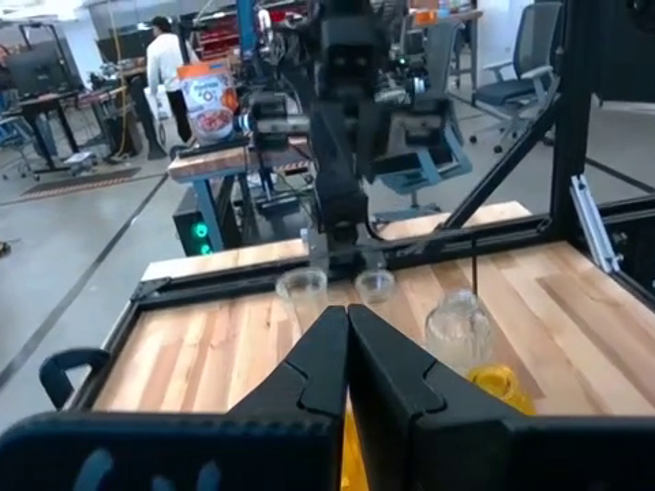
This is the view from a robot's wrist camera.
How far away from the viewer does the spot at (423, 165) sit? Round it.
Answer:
About 2.1 m.
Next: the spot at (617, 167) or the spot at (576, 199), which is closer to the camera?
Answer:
The spot at (576, 199).
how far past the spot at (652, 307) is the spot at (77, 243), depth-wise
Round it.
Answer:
About 3.0 m.
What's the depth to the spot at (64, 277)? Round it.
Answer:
About 3.0 m.
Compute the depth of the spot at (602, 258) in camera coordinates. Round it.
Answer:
About 0.7 m.
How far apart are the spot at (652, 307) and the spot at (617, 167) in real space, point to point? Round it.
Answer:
About 3.1 m.
